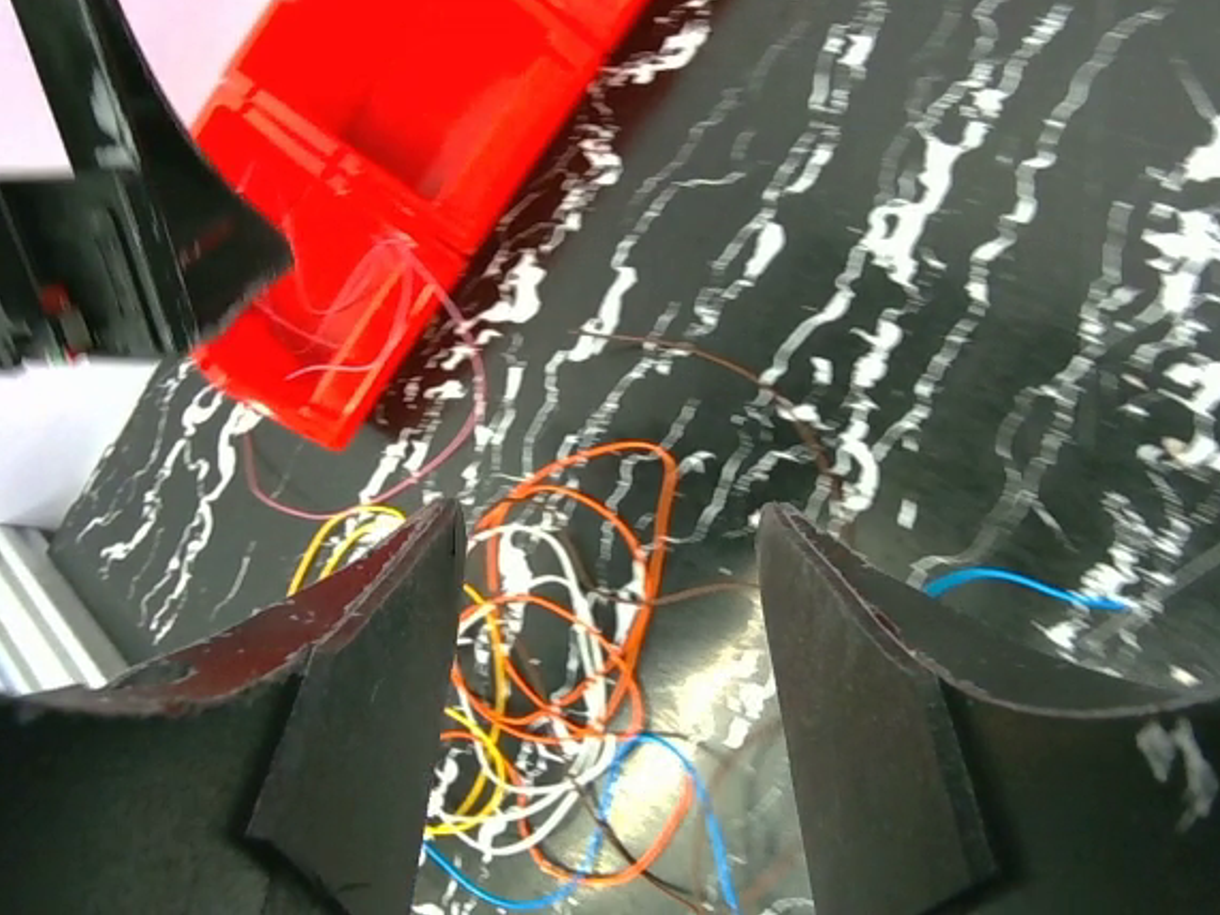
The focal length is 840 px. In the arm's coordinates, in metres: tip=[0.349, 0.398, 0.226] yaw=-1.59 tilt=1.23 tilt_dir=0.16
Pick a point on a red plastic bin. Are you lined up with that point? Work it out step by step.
Red plastic bin: at (443, 28)
Spot straight below the gripper: (854, 609)
Error right in the picture ≈ -0.206 m
Error up in the picture ≈ 0.348 m
Picture right, in the arm's axes = (cos(yaw), sin(yaw)) = (cos(-1.59), sin(-1.59)) = (-0.019, -1.000)
Picture up, in the arm's axes = (-sin(yaw), cos(yaw)) = (1.000, -0.019)
Move = error right * picture right + error up * picture up = -0.206 * (-0.019, -1.000) + 0.348 * (1.000, -0.019) = (0.352, 0.199) m
New position = tip + move = (0.349, 0.398) + (0.352, 0.199) = (0.701, 0.597) m
Distance to move = sqrt(0.352^2 + 0.199^2) = 0.404 m
Lined up (within 0.02 m)? 0.404 >= 0.02, so no
